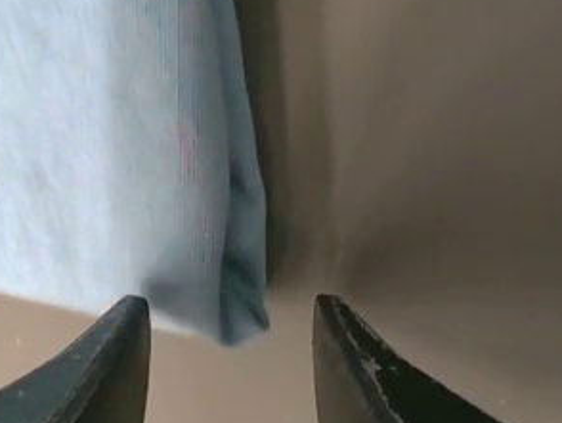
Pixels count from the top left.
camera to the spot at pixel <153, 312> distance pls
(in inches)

6.2 inches

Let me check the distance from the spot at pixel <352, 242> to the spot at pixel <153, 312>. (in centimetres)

4.5 centimetres

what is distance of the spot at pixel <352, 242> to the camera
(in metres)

0.147 metres

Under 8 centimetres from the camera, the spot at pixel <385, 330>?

No

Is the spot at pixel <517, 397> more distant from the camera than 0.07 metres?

Yes

